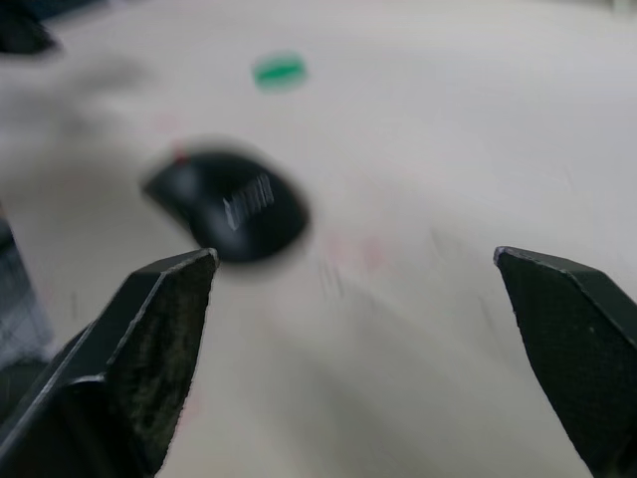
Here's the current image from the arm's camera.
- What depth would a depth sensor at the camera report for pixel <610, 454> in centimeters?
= 6.1
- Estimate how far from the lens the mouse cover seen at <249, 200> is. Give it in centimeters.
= 19.4
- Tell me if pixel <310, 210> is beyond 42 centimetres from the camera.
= no
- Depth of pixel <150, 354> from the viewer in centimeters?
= 6.3
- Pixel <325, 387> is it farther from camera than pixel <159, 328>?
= yes
